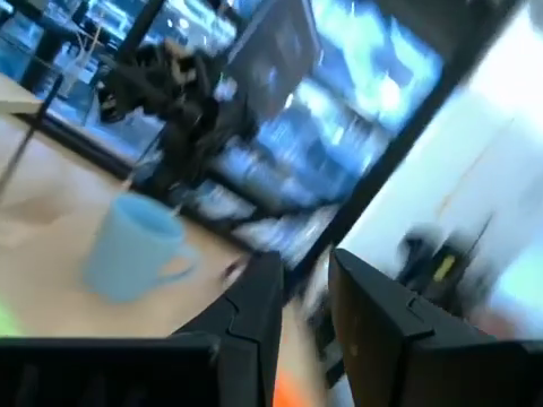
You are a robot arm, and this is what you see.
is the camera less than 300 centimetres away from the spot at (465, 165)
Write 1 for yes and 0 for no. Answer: 1
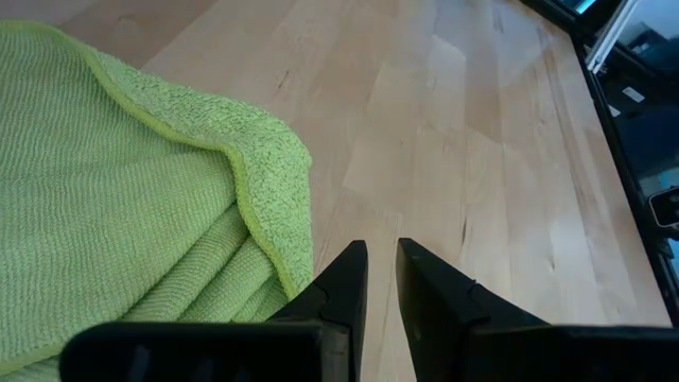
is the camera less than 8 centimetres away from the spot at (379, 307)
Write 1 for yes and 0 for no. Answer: 0
